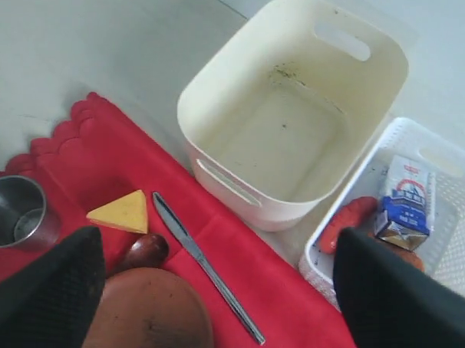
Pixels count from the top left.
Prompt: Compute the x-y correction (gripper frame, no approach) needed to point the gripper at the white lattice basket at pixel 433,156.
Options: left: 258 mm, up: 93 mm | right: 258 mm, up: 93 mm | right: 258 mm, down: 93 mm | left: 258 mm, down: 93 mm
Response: right: 258 mm, down: 93 mm

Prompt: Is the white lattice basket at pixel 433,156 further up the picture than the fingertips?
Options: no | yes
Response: yes

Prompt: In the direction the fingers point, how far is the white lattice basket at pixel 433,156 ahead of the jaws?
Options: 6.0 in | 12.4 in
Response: 12.4 in

